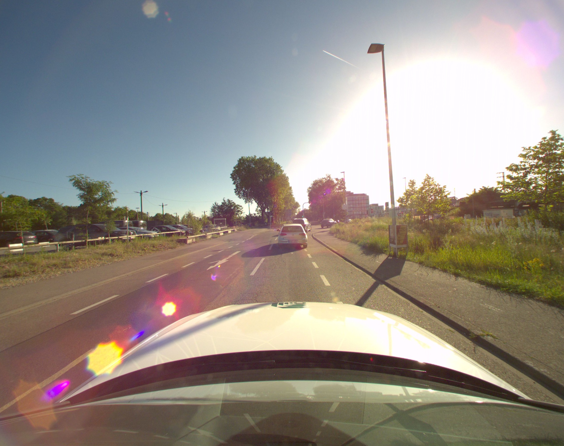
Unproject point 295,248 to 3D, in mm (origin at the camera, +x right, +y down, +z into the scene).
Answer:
(533, 1540, 12160)

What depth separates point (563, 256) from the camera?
5748mm

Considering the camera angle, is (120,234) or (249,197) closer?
(120,234)

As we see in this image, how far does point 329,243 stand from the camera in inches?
543

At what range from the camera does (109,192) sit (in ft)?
40.4

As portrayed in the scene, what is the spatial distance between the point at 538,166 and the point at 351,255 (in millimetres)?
11024

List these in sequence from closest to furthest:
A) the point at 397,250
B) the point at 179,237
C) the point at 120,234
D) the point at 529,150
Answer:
the point at 397,250 < the point at 529,150 < the point at 120,234 < the point at 179,237

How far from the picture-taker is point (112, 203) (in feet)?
42.6

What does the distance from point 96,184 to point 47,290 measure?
7.87 m

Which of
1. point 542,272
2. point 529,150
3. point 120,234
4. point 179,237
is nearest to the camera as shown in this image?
point 542,272

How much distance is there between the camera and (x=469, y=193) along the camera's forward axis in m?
62.3

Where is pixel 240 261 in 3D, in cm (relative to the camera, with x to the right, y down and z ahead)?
(-185, 160, 856)

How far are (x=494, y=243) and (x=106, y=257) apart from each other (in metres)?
16.2

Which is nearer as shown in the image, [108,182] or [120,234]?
[108,182]

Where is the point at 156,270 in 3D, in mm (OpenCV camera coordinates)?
(-4824, 1787, 7857)

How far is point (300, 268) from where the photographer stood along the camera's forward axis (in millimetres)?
6909

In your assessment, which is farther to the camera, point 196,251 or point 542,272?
point 196,251

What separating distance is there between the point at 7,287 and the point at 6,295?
903 mm

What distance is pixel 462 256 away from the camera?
20.7 ft

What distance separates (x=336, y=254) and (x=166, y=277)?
23.3 ft

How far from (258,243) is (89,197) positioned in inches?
397

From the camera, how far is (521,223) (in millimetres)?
9493

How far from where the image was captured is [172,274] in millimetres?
6845
